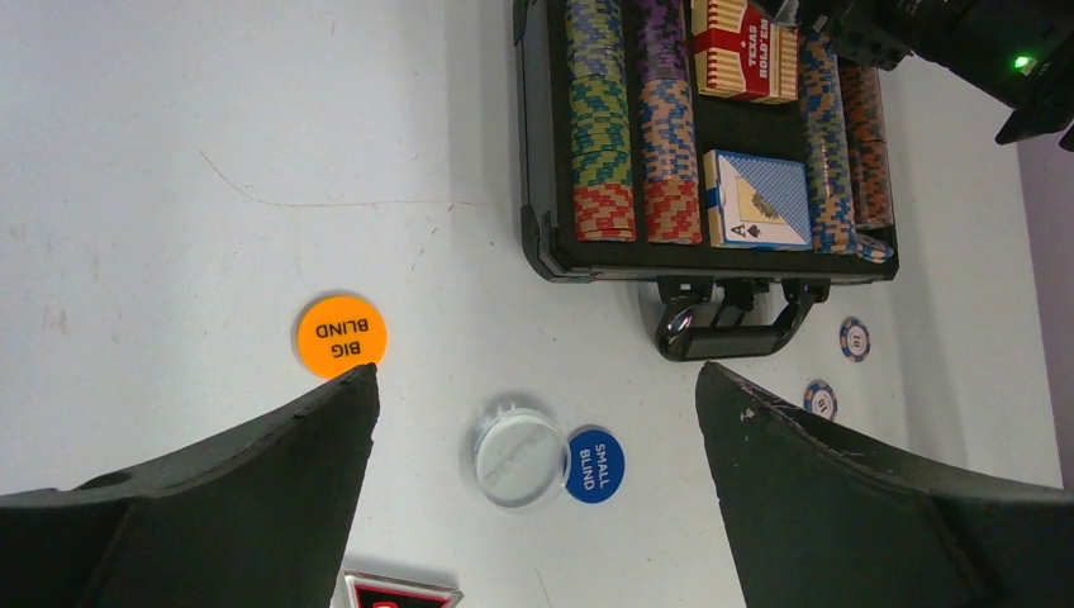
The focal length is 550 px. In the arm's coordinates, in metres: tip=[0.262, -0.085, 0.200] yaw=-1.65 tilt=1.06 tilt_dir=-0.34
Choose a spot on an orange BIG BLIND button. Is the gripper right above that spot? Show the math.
Orange BIG BLIND button: pixel (341, 341)
Spot straight below the gripper: (401, 376)
Error right in the picture ≈ -0.035 m
Error up in the picture ≈ 0.019 m
Picture right, in the arm's axes = (cos(yaw), sin(yaw)) = (cos(-1.65), sin(-1.65)) = (-0.079, -0.997)
Picture up, in the arm's axes = (-sin(yaw), cos(yaw)) = (0.997, -0.079)
Move = error right * picture right + error up * picture up = -0.035 * (-0.079, -0.997) + 0.019 * (0.997, -0.079) = (0.022, 0.033) m
Goal = tip + move = (0.262, -0.085) + (0.022, 0.033) = (0.284, -0.052) m
Distance to move = sqrt(0.022^2 + 0.033^2) = 0.040 m
Lined up (within 0.02 m)? 0.040 >= 0.02, so no
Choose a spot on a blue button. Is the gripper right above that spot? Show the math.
Blue button: pixel (598, 461)
Spot straight below the gripper: (401, 376)
Error right in the picture ≈ 0.135 m
Error up in the picture ≈ -0.058 m
Picture right, in the arm's axes = (cos(yaw), sin(yaw)) = (cos(-1.65), sin(-1.65)) = (-0.079, -0.997)
Picture up, in the arm's axes = (-sin(yaw), cos(yaw)) = (0.997, -0.079)
Move = error right * picture right + error up * picture up = 0.135 * (-0.079, -0.997) + (-0.058) * (0.997, -0.079) = (-0.068, -0.130) m
Goal = tip + move = (0.262, -0.085) + (-0.068, -0.130) = (0.194, -0.215) m
Distance to move = sqrt((-0.068)^2 + (-0.130)^2) = 0.147 m
Lined up (within 0.02 m)? 0.147 >= 0.02, so no
